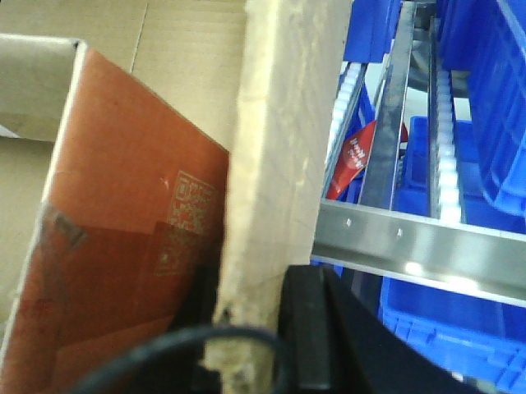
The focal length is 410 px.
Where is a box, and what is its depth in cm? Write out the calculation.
Position in the image: (121, 188)
Edges: (114, 64), (114, 355)
Size in the image = 355 − 64 = 291 px
Physical size ≈ 7.4 cm
Distance = focal length × physical size ÷ size in the image = 410 × 7.4 ÷ 291 = 10.4 cm
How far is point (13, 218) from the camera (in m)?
0.279
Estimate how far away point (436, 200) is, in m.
0.505
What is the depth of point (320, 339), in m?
0.082
